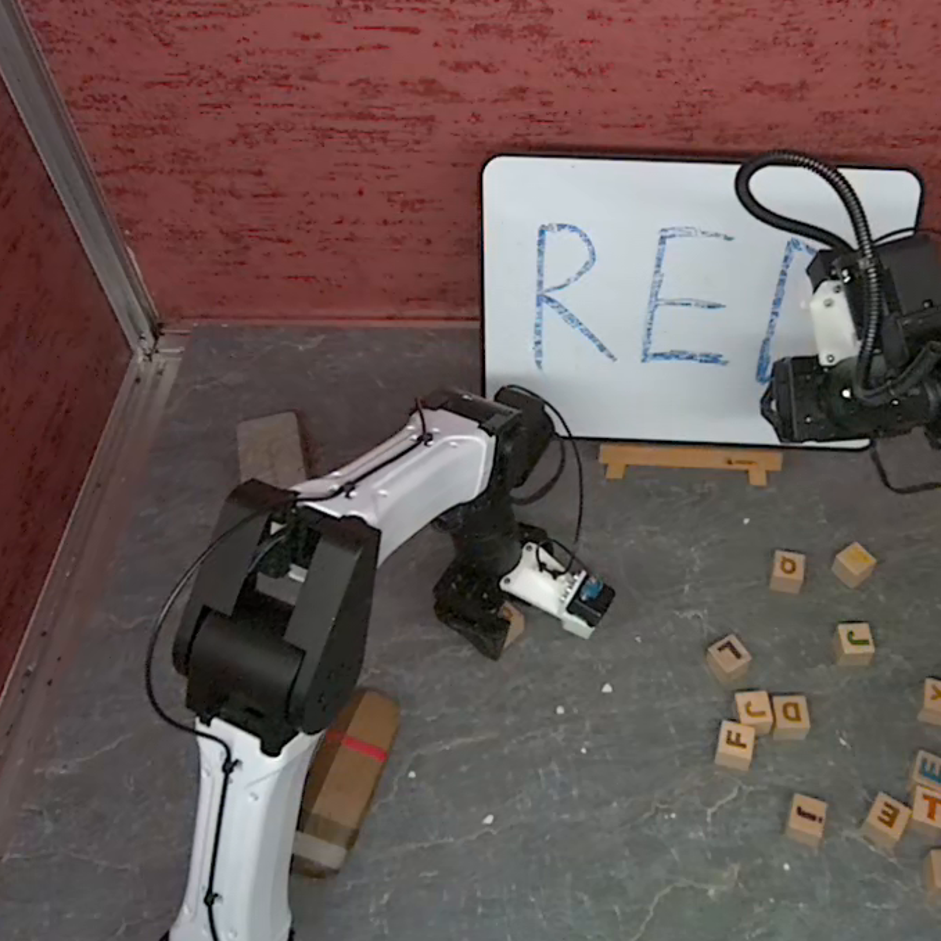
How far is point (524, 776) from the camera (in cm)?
88.7
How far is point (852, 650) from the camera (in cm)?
94.3
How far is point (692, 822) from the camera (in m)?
0.86
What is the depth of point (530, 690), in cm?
94.0
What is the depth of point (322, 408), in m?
1.16
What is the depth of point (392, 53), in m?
0.98
